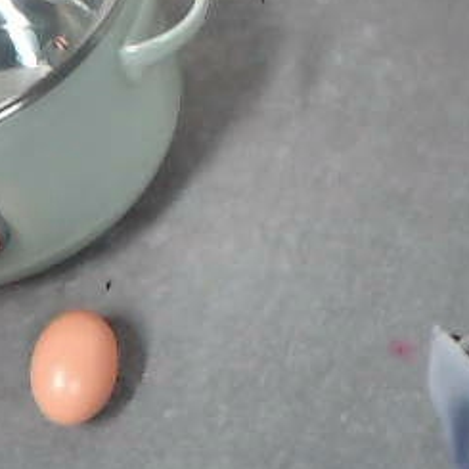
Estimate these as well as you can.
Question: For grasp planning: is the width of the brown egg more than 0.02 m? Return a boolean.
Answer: true

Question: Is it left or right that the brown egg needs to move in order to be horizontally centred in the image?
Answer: right

